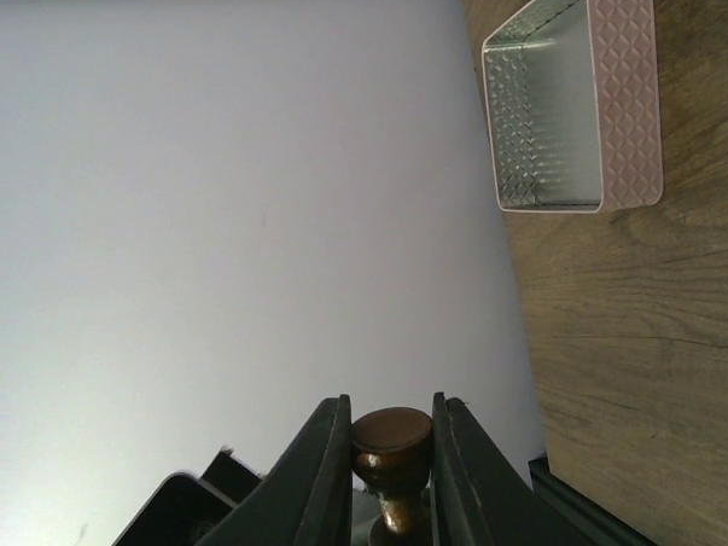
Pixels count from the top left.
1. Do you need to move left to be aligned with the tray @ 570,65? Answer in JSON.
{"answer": false}
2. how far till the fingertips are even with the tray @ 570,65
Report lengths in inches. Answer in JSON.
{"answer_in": 15}
